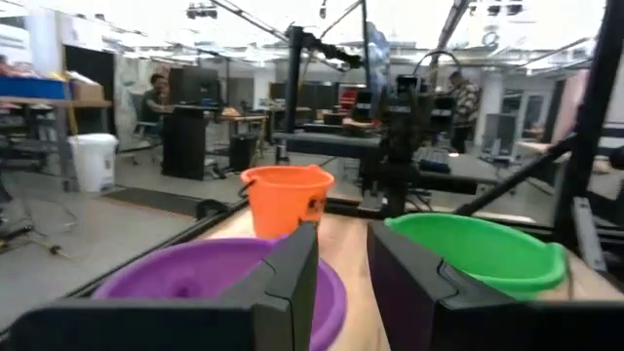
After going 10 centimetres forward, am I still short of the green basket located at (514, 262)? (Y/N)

Y

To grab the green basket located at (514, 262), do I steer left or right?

right

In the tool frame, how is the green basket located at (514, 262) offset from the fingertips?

21.9 centimetres to the right; 15.9 centimetres down; 21.0 centimetres forward

